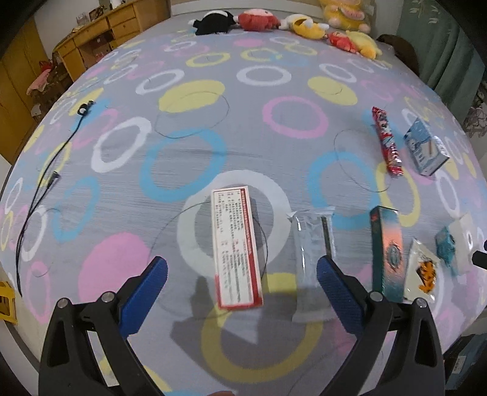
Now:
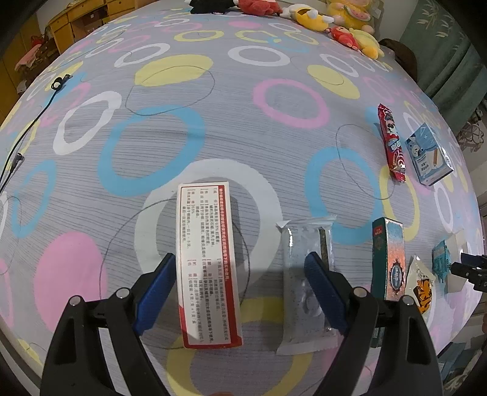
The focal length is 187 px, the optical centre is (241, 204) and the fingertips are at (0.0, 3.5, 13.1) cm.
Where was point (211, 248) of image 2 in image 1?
[237, 232]
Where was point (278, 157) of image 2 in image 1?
[285, 165]
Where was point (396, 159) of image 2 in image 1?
[391, 155]
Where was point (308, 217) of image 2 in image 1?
[311, 208]
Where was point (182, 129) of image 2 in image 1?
[207, 148]
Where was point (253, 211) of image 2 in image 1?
[267, 207]
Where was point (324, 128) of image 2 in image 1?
[323, 136]
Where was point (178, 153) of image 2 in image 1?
[207, 167]
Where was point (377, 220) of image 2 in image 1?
[373, 209]
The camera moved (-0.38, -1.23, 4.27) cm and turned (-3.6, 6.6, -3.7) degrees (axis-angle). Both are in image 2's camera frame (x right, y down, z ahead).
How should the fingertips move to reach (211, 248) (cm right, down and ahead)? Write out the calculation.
Match in image 1: (237, 232)
Lens distortion: small
With the camera's turn undone = (237, 232) rotated by (3.6, -6.6, 3.7) degrees = (214, 219)
Parallax in y = 219 − 248 = -29 px
Pixels from centre = 219 − 204 = 15 px
Depth = (focal length × move down − pixels from centre × move ahead) / parallax = (187 × (-1.23) − 15 × 4.27) / (-29) = (-230.01 − 64.05) / (-29) = -294.06 / (-29) = 10.1 cm
Right of the camera = (x − centre x) × depth / focal length = (211 − 241) × 10.1 / 187 = -1.6 cm
Down from the camera = (y − centre y) × depth / focal length = (248 − 204) × 10.1 / 187 = 2.4 cm
Offset = (right, down, depth) − fingertips = (-1.6, 2.4, 10.1) − (0.0, 3.5, 13.1) = (-1.6, -1.1, -3.0) cm
Between the fingers? no
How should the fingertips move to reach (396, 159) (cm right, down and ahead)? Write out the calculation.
Match in image 1: (391, 155)
Lens distortion: large, but it mostly cancels out here
With the camera's turn undone = (391, 155) rotated by (3.6, -6.6, 3.7) degrees = (363, 155)
Parallax in x = 363 − 396 = -33 px
Pixels from centre = 363 − 241 = 122 px
Depth = (focal length × move right − pixels from centre × move ahead) / parallax = (187 × (-0.38) − 122 × 4.27) / (-33) = (-71.06 − 520.94) / (-33) = -592 / (-33) = 17.9 cm
Right of the camera ≈ 20.6 cm
Down from the camera ≈ -6.1 cm
Offset = (right, down, depth) − fingertips = (20.6, -6.1, 17.9) − (0.0, 3.5, 13.1) = (20.6, -9.6, 4.8) cm
Between the fingers? no
